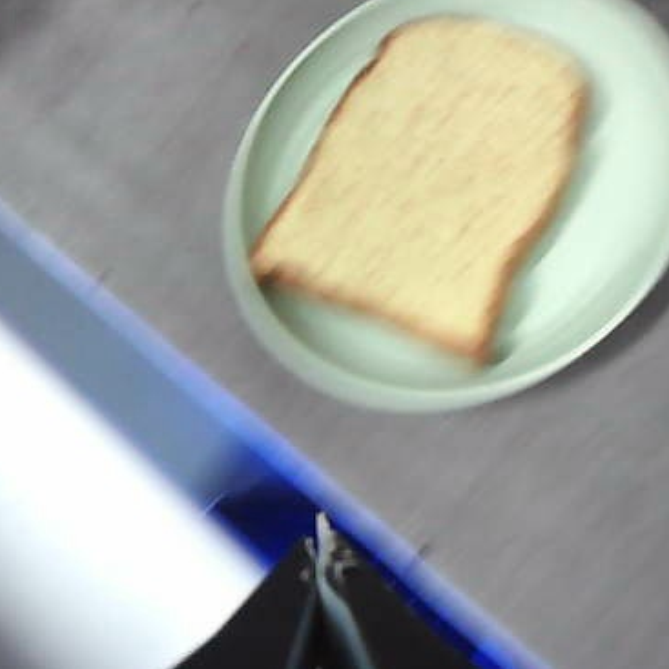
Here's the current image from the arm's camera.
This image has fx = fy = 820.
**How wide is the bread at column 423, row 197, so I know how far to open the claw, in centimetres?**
11.1 cm

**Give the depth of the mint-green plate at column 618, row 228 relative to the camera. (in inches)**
13.5 in

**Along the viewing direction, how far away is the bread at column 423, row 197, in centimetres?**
35.7 cm

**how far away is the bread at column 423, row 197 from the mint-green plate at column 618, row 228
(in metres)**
0.082 m

